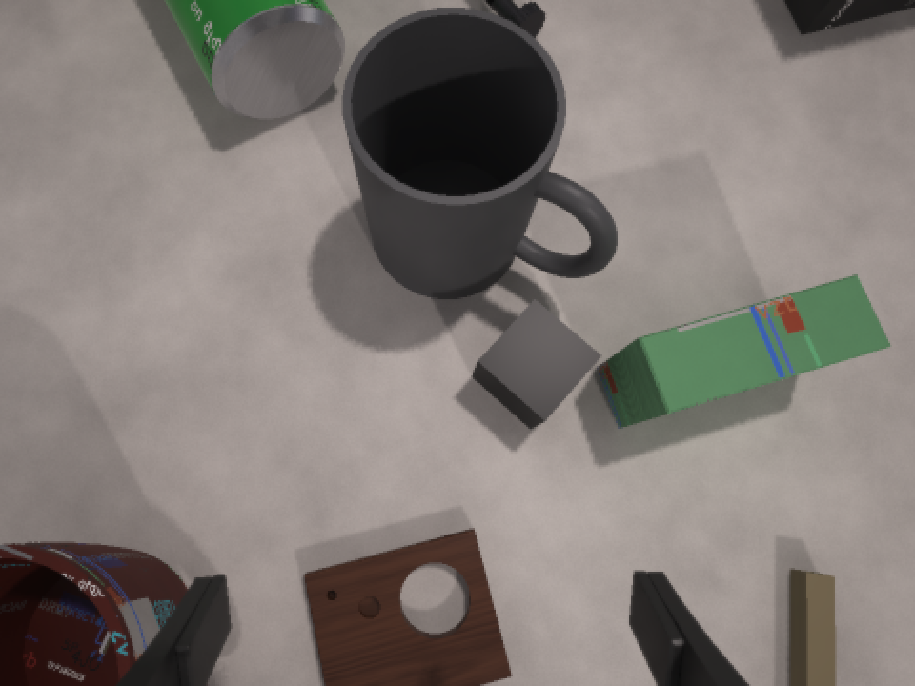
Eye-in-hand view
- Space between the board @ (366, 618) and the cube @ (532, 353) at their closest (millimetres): 51
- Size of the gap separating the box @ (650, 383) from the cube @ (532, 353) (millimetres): 8
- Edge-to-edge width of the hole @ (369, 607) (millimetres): 9
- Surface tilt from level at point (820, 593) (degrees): 0
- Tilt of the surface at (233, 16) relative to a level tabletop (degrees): 19
